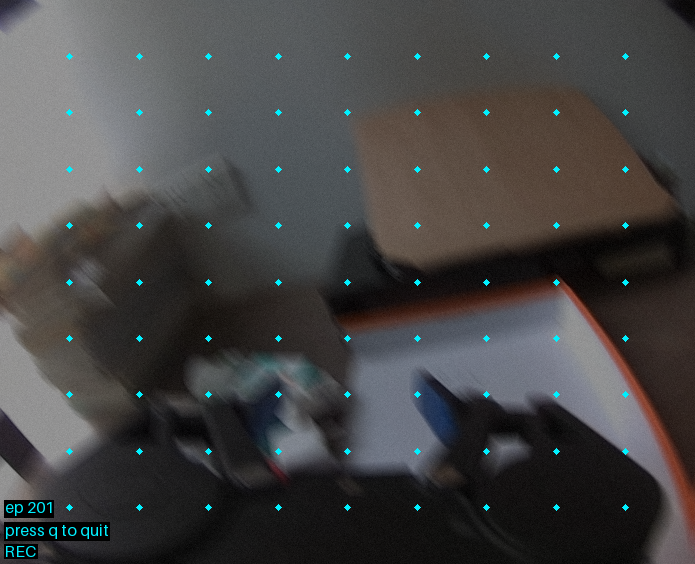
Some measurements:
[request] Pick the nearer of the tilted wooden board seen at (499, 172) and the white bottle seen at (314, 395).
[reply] white bottle
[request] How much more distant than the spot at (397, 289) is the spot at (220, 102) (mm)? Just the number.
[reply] 99
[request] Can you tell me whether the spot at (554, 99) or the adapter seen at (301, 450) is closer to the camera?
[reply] adapter seen at (301, 450)
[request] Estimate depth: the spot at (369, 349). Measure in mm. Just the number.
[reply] 328
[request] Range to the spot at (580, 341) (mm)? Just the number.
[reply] 236
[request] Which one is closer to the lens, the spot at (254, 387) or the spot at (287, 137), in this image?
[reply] spot at (254, 387)
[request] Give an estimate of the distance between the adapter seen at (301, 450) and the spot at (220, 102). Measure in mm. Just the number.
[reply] 500
